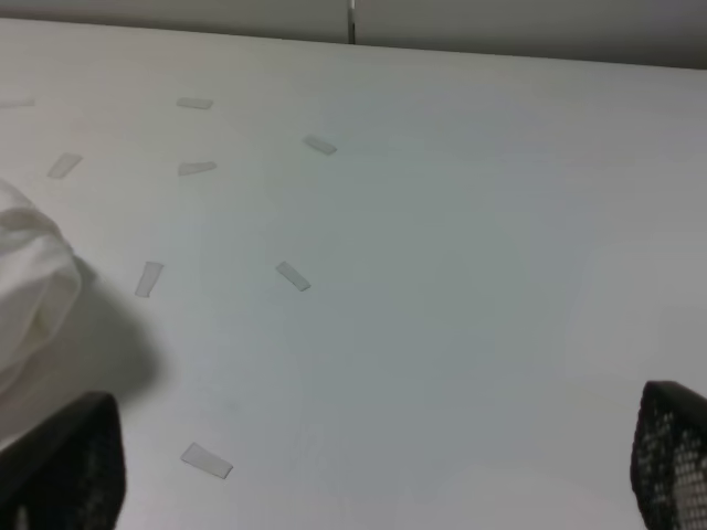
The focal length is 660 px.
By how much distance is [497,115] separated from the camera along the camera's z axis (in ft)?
1.918

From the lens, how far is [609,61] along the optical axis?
0.653 meters

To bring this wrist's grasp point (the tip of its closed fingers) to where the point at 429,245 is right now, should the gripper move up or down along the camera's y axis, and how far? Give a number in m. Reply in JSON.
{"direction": "up", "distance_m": 0.048}

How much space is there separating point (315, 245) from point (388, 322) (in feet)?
0.286

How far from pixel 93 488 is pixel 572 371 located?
0.352 m

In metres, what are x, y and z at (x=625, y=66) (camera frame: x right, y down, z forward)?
(0.256, -0.189, 0.628)

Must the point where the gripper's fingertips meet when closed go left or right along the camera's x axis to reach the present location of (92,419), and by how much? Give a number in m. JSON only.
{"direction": "left", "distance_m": 0.046}

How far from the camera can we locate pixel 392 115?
58.7 centimetres

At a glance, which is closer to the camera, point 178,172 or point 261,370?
point 261,370

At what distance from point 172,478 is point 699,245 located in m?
0.385

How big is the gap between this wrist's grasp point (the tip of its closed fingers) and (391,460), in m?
0.268

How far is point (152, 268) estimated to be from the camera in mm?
472

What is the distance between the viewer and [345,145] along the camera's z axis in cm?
56.2

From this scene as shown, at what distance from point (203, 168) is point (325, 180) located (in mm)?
101

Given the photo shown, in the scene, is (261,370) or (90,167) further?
(90,167)

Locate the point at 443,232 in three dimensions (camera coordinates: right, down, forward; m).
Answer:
(0.068, -0.028, 0.491)

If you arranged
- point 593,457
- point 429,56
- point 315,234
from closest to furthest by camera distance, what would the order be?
point 593,457 → point 315,234 → point 429,56

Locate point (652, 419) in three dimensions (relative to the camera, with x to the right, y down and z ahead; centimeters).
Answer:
(5.1, 2.5, 11.3)

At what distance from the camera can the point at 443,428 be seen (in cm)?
38.7

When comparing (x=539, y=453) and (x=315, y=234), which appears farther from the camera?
(x=315, y=234)

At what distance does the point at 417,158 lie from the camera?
0.548 metres

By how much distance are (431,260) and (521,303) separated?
6.9cm

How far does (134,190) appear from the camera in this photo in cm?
52.8

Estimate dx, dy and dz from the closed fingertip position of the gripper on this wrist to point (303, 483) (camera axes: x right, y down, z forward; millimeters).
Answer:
(-31, 87, 249)

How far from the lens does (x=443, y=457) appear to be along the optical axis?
1.232 feet

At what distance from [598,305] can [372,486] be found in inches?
7.66

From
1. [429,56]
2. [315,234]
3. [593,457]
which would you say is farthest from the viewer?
[429,56]
